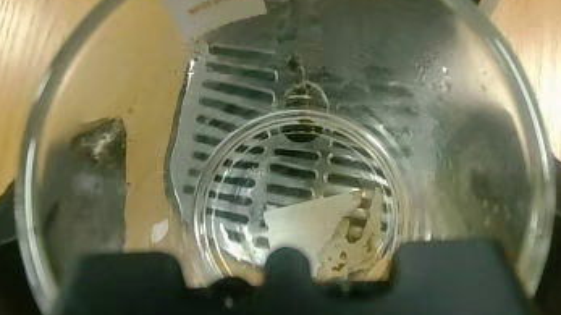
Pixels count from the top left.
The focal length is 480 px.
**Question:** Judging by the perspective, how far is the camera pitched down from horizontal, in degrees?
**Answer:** Roughly 76 degrees.

